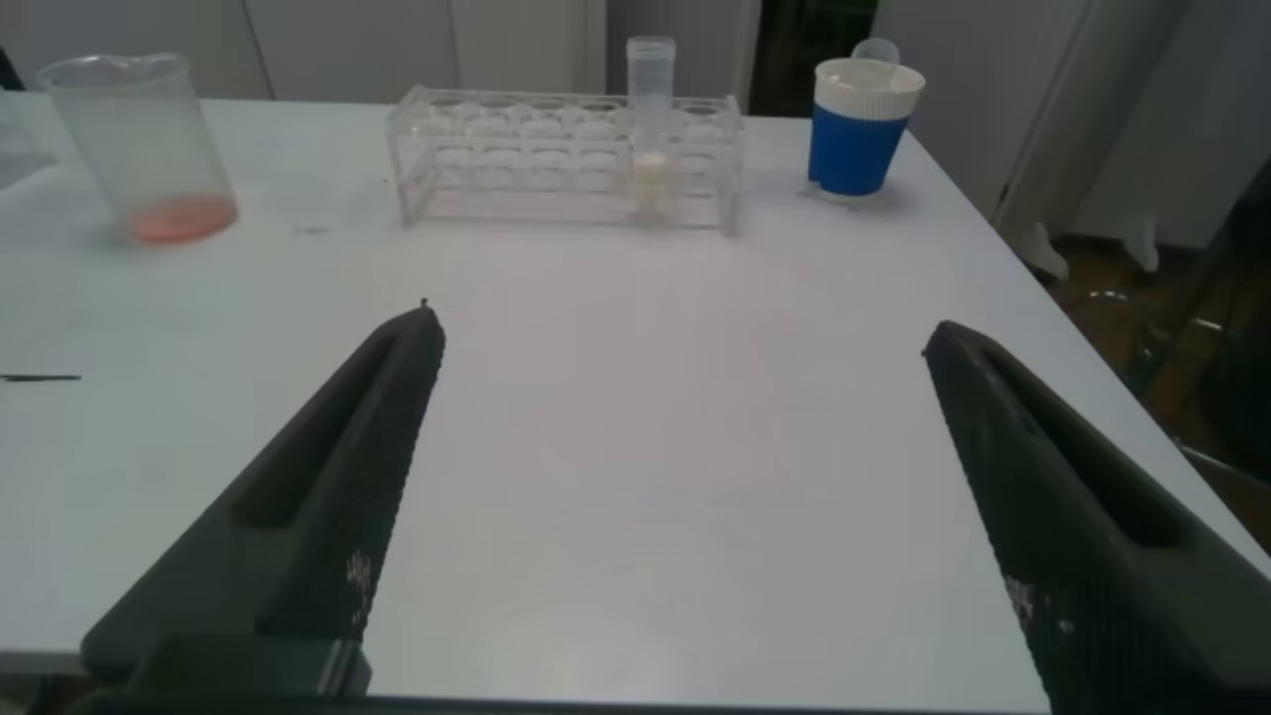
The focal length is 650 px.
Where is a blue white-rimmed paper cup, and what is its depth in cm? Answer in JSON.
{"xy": [858, 116], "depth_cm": 45.6}
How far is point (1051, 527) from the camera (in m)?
0.084
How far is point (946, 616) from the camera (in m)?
0.242
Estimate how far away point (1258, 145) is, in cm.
157.6
